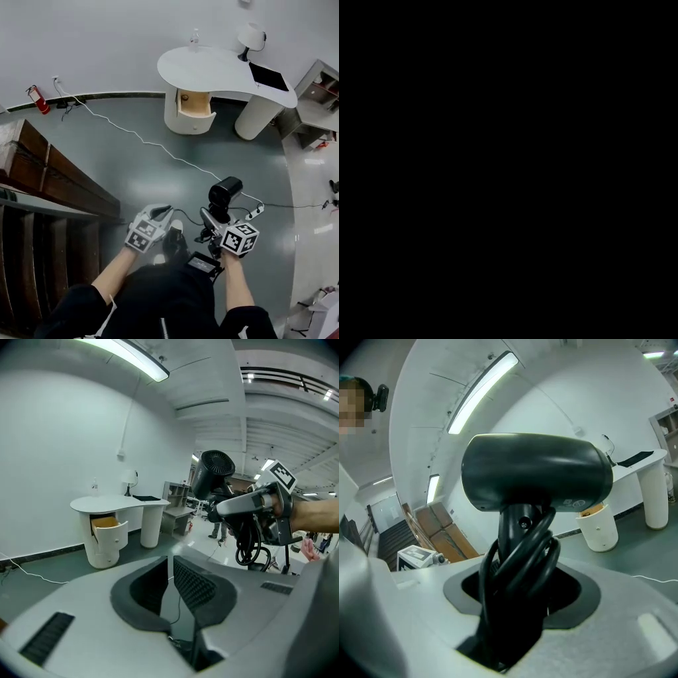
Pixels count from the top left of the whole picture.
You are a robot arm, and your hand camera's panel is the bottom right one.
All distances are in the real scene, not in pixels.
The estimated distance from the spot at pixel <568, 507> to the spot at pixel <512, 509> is 2 inches.
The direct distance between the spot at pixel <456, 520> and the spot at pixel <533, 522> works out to 154 inches.
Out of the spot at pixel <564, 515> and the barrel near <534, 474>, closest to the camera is the barrel near <534, 474>.
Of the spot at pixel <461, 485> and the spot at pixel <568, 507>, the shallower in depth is the spot at pixel <568, 507>.
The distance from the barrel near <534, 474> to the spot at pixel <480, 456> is 2 inches.
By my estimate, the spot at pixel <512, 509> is 4 inches from the camera.
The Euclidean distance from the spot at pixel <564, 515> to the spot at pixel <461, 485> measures 95 inches.
